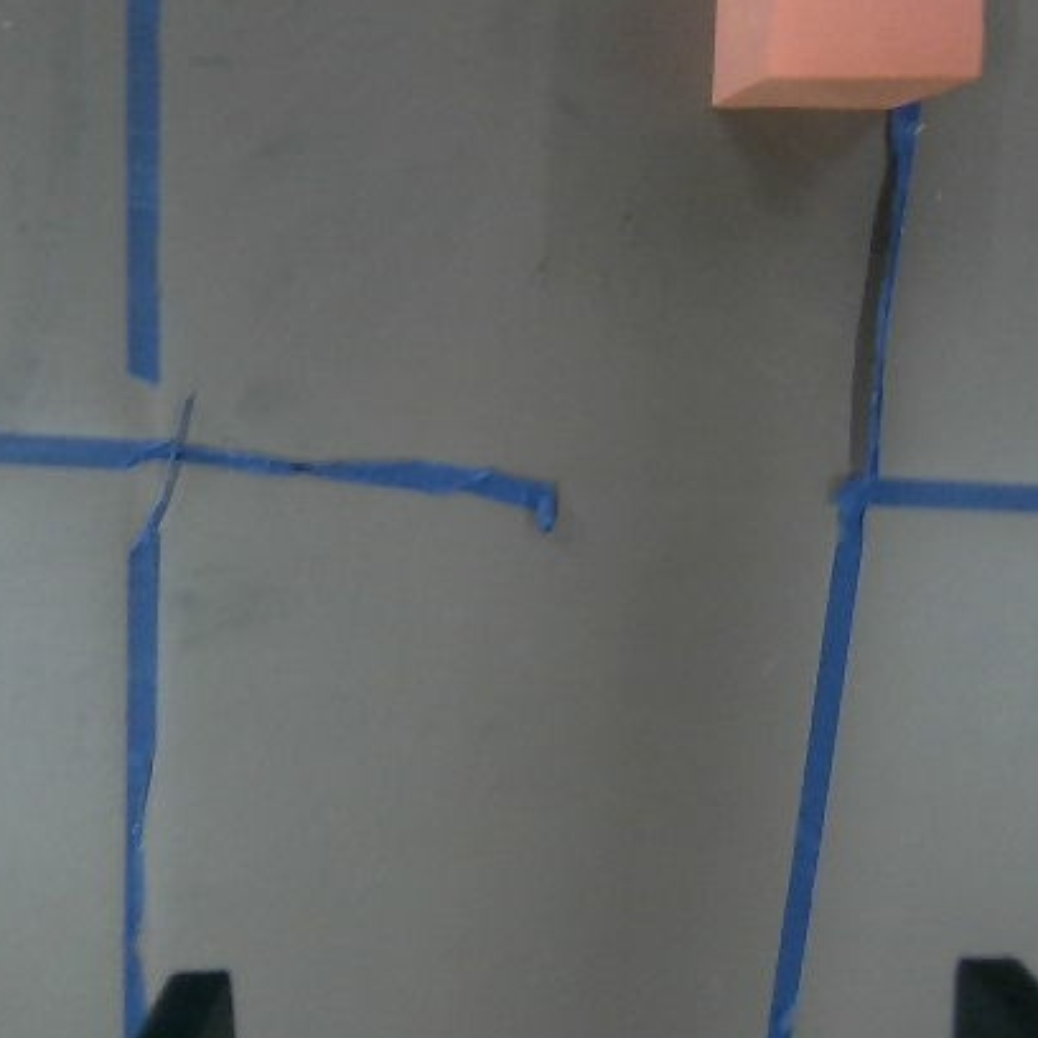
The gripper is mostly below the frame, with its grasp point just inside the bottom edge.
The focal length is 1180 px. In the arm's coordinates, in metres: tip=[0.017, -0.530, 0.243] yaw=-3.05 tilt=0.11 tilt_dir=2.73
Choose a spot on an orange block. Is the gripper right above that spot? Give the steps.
Orange block: at (817, 29)
Spot straight below the gripper: (469, 625)
Error right in the image ≈ 0.092 m
Error up in the image ≈ 0.171 m
Image right, in the arm's axes = (cos(yaw), sin(yaw)) = (cos(-3.05), sin(-3.05)) = (-0.996, -0.091)
Image up, in the arm's axes = (-sin(yaw), cos(yaw)) = (0.091, -0.996)
Move = error right * image right + error up * image up = 0.092 * (-0.996, -0.091) + 0.171 * (0.091, -0.996) = (-0.076, -0.179) m
Target = tip + move = (0.017, -0.530) + (-0.076, -0.179) = (-0.059, -0.709) m
Length of the move = sqrt((-0.076)^2 + (-0.179)^2) = 0.194 m
Lined up (within 0.02 m)? 0.194 >= 0.02, so no
